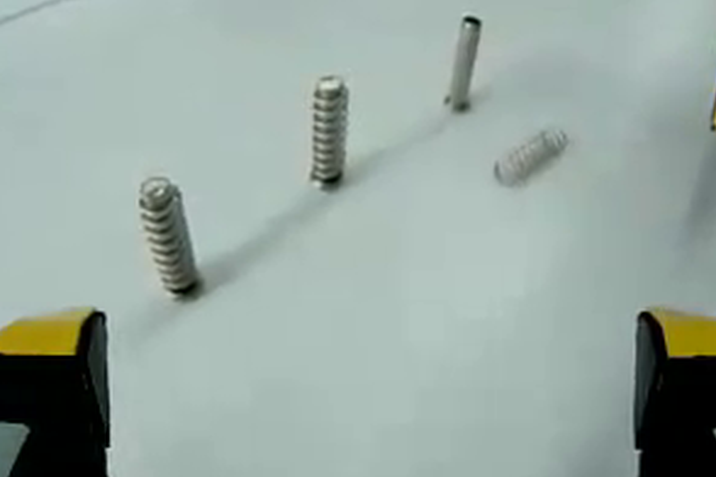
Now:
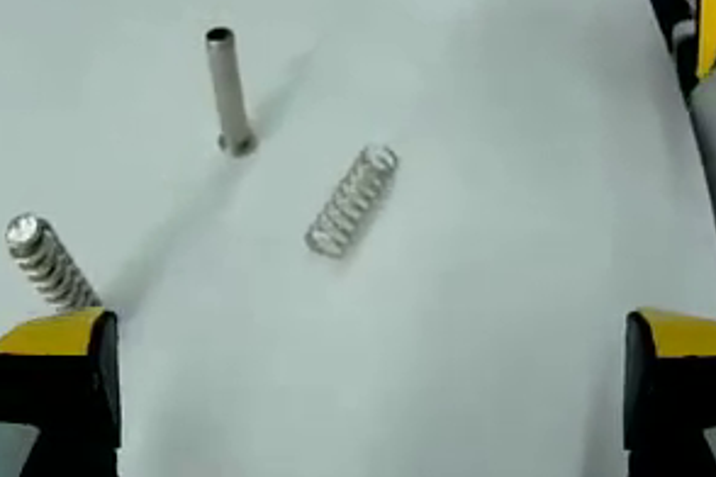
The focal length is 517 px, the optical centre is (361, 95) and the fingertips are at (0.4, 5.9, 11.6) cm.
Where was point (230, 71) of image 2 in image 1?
[471, 51]
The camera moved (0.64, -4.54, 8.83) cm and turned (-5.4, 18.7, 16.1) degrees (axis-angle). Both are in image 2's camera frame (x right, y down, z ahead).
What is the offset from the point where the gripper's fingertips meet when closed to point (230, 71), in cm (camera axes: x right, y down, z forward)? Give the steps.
In image 1: (471, 51)
Lens distortion: small
Without the rotation = (471, 51) rotated by (5.4, -18.7, -16.1) degrees = (279, -3)
Disparity in y = -3 - 71 = -74 px
Pixels from centre = -3 - 95 = -98 px
Depth = (focal length * move down - pixels from centre * move ahead) / disparity = (517 * (-4.54) - (-98) * 8.83) / (-74) = (-2347.18 - (-865.34)) / (-74) = -1481.84 / (-74) = 20.0 cm
Right of the camera = (x - centre x) * depth / focal length = (230 - 361) * 20.0 / 517 = -5.1 cm
Down from the camera = (y - centre y) * depth / focal length = (71 - 95) * 20.0 / 517 = -0.9 cm
Offset = (right, down, depth) - fingertips = (-5.1, -0.9, 20.0) - (0.4, 5.9, 11.6) = (-5.5, -6.8, 8.4) cm
Between the fingers? no
